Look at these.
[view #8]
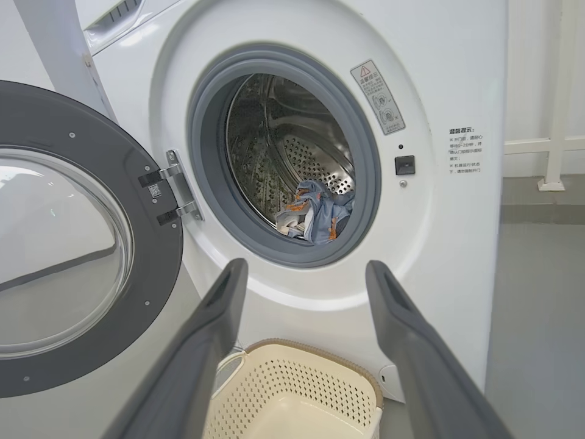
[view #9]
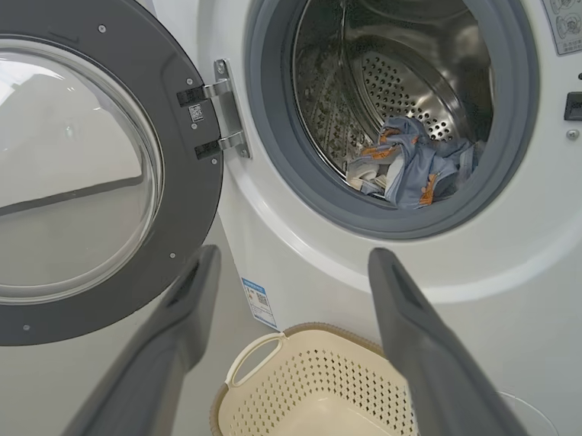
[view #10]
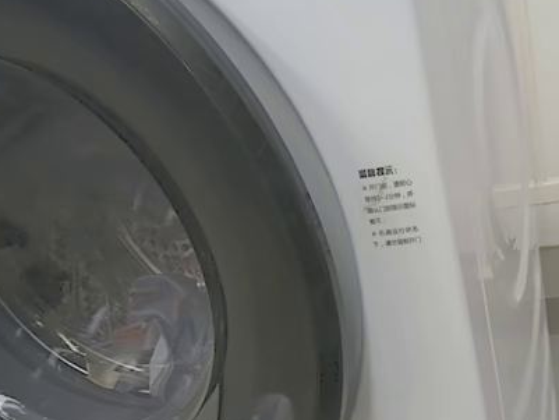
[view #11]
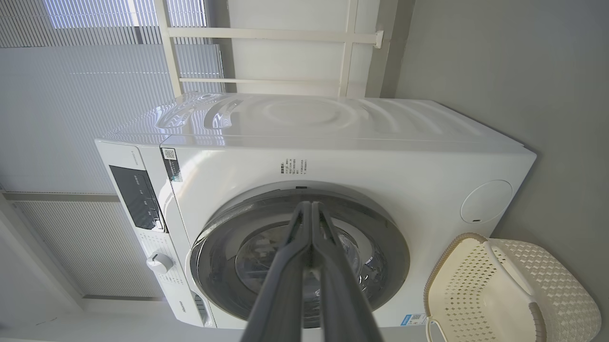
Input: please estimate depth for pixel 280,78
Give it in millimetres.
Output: approx. 1117 mm
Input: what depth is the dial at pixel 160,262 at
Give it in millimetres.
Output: approx. 511 mm
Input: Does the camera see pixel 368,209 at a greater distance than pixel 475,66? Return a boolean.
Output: false
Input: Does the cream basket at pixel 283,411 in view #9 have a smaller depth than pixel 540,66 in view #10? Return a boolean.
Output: true
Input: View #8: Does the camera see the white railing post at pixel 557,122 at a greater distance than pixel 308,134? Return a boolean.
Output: true
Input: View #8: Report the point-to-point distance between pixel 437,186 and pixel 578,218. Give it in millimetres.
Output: approx. 893 mm
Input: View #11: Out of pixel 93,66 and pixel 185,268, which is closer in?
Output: pixel 185,268
